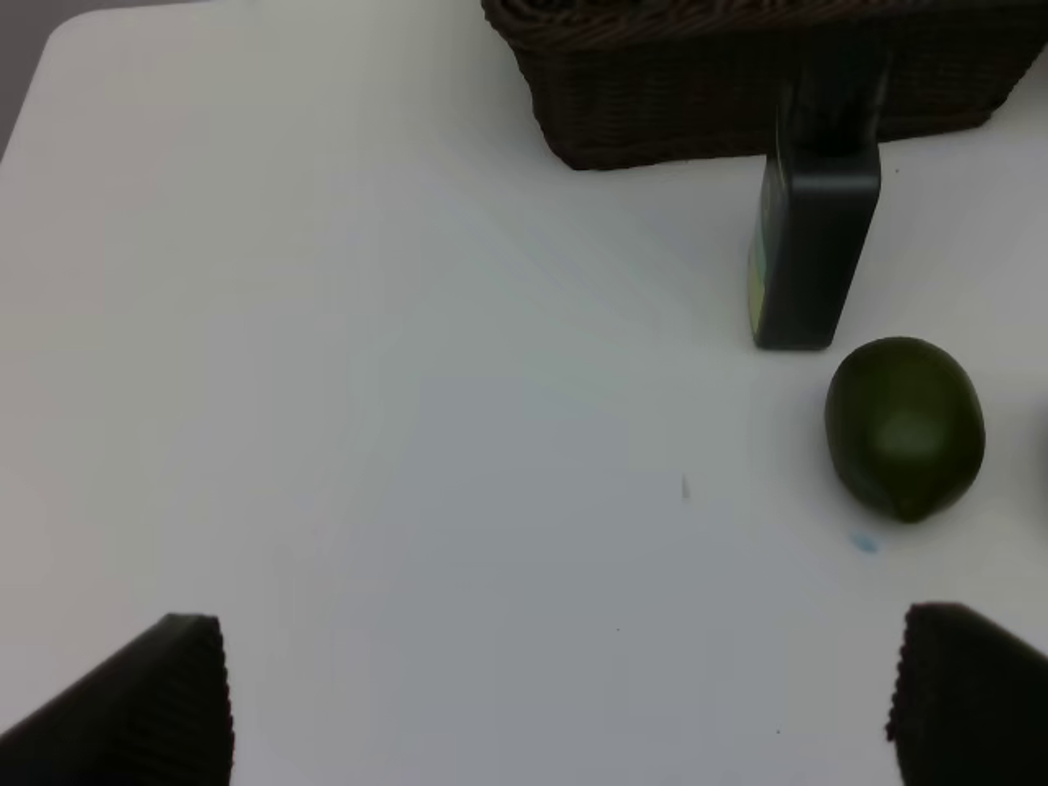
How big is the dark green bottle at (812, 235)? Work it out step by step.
Physical span ≈ 13.7 cm
Edges: (791, 350), (849, 34)
Apparent span = √((849 - 791)² + (350 - 34)²) = 321 px
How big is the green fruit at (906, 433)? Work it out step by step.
Physical span ≈ 7.2 cm
Edges: (883, 339), (927, 516)
Apparent span = √((927 - 883)² + (516 - 339)²) = 182 px
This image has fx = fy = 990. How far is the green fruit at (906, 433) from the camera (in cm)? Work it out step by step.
Distance from the camera = focal length · physical span / apparent span = 990 · 7.2 / 182 = 39.2 cm
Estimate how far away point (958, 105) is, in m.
0.498
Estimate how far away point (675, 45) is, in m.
0.442
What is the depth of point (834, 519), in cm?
39.8
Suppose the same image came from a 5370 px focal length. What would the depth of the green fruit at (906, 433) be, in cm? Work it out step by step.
Distance from the camera = focal length · physical span / apparent span = 5370 · 7.2 / 182 = 212.4 cm
